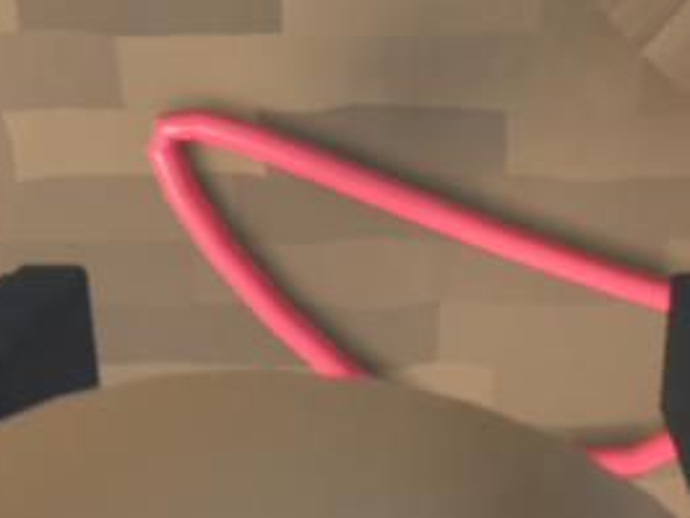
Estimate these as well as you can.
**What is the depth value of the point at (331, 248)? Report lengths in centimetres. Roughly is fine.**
17cm.

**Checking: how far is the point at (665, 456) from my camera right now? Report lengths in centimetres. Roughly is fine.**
18cm.

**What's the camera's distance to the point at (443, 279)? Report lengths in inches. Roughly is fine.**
7in.

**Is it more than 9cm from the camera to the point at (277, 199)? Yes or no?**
Yes.

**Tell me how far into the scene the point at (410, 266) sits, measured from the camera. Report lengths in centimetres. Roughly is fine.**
17cm.

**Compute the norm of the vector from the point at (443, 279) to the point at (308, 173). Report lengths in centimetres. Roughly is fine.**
3cm.

